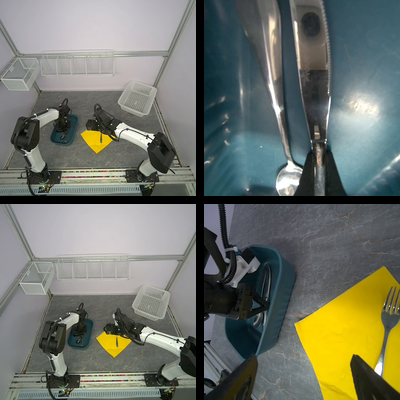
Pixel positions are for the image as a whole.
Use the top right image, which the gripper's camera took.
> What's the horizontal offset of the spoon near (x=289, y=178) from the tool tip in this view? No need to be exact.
3 centimeters left
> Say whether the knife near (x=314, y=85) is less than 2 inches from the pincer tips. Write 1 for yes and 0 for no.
0
